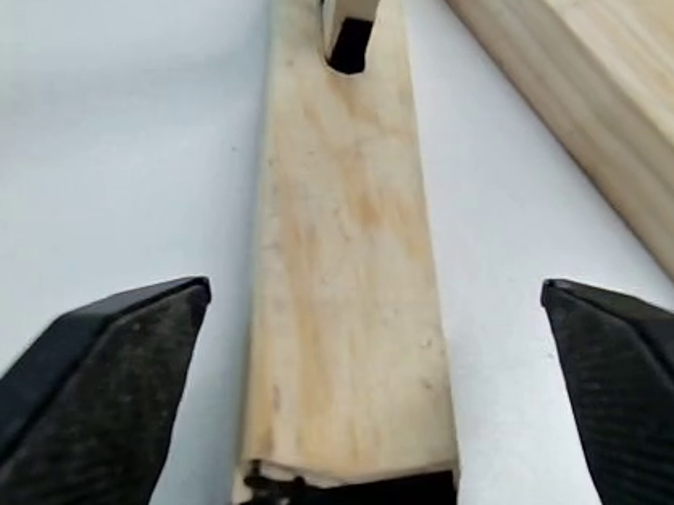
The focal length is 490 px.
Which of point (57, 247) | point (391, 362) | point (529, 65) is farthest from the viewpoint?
point (529, 65)

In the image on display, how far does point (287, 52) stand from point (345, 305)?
0.07m

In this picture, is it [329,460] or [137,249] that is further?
[137,249]

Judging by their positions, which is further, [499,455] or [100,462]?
[499,455]

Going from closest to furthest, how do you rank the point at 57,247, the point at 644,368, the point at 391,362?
the point at 644,368, the point at 391,362, the point at 57,247

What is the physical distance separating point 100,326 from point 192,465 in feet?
0.15

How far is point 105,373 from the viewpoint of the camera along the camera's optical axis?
6.7cm

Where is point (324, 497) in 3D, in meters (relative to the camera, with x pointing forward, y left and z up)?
(0.075, 0.002, -0.037)

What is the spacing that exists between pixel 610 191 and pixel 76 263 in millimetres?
149

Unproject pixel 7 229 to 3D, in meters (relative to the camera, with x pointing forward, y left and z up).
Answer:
(0.115, 0.074, 0.005)

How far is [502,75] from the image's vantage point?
0.17 meters

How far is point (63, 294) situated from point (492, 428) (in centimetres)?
9.9

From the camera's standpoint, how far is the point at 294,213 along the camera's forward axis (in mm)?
98

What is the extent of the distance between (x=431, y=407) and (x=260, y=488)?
0.03m

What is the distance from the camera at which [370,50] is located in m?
0.12

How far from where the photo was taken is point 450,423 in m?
0.08

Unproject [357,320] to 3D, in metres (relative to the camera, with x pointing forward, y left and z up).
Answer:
(0.089, -0.004, -0.012)

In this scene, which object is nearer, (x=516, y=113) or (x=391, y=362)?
(x=391, y=362)

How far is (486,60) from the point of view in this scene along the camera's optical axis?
0.571 feet

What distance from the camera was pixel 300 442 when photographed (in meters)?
0.08

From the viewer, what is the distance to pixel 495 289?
0.13 m

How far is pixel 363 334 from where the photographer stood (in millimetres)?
88

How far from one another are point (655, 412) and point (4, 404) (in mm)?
78
